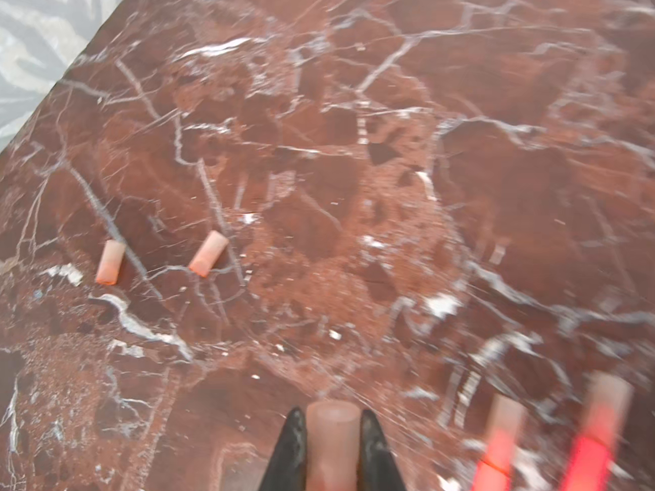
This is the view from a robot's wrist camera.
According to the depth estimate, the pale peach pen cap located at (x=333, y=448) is 3.8 inches from the camera.
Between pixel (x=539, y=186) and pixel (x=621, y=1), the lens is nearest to pixel (x=539, y=186).
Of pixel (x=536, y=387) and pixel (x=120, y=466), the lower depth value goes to pixel (x=536, y=387).
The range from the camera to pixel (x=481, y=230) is 9.9 inches.
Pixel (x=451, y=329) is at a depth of 9.2 inches.
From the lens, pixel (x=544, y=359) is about 8.5 inches away.
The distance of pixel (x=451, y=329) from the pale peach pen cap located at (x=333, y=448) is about 6.3 inches.
